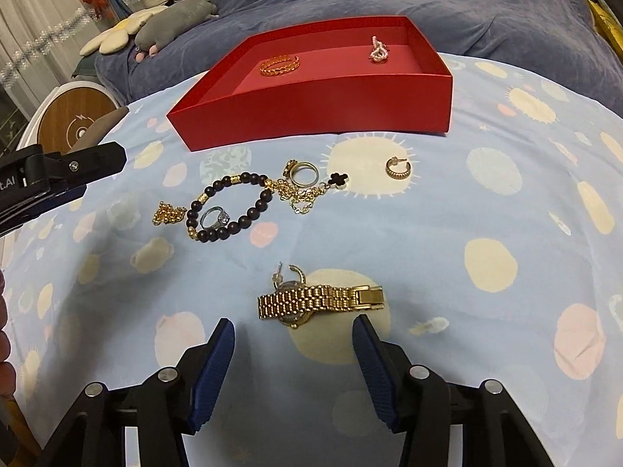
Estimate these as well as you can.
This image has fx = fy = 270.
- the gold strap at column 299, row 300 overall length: 6.4 centimeters
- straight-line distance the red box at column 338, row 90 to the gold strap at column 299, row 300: 14.3 centimeters
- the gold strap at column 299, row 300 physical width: 1.3 centimeters
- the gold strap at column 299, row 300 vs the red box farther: the red box
